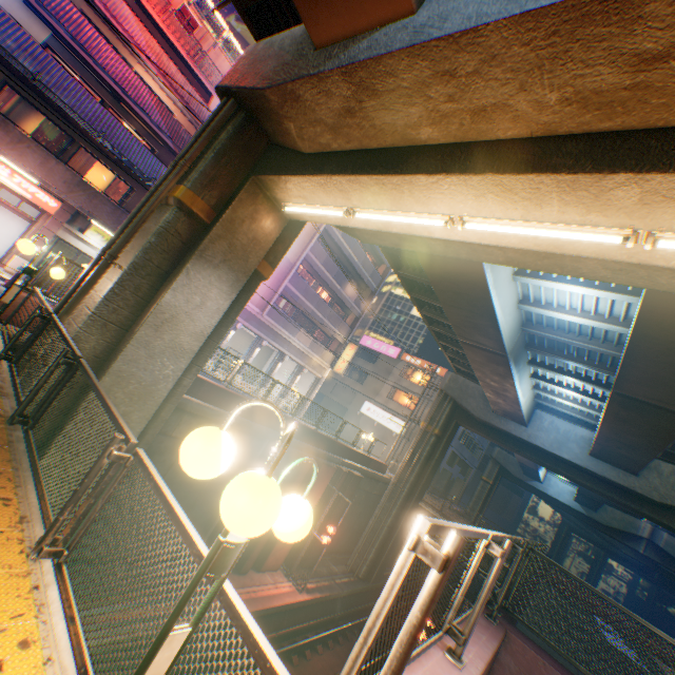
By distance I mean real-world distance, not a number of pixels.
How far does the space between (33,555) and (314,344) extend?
2811 cm

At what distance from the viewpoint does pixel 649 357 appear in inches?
337

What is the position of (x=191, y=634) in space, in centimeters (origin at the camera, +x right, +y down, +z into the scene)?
(-81, 164, 186)

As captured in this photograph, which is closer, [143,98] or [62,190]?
[62,190]

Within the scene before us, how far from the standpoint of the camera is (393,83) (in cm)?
488

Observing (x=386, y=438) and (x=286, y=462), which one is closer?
(x=286, y=462)

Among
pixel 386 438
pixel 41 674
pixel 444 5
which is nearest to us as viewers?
pixel 41 674

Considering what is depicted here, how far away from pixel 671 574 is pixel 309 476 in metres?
55.8

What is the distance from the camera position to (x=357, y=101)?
5.51 meters

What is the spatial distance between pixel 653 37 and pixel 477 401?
22383 mm

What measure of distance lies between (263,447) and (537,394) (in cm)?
1599

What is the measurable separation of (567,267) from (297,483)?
48.4 ft

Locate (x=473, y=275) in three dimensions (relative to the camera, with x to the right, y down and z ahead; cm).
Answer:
(389, -177, 968)

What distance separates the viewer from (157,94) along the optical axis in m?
21.0

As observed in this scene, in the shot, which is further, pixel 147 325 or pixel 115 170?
pixel 115 170

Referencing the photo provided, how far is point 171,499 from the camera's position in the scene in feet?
8.95

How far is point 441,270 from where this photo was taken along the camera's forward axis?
34.0 ft

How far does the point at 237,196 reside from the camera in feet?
27.1

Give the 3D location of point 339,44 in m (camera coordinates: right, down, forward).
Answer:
(0.03, -4.85, 5.59)

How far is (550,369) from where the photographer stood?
15.4m

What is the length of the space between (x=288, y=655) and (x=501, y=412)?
55.7 ft

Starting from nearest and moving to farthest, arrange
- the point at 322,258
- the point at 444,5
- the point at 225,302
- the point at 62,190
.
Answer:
1. the point at 444,5
2. the point at 225,302
3. the point at 62,190
4. the point at 322,258

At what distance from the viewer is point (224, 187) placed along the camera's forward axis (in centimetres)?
823
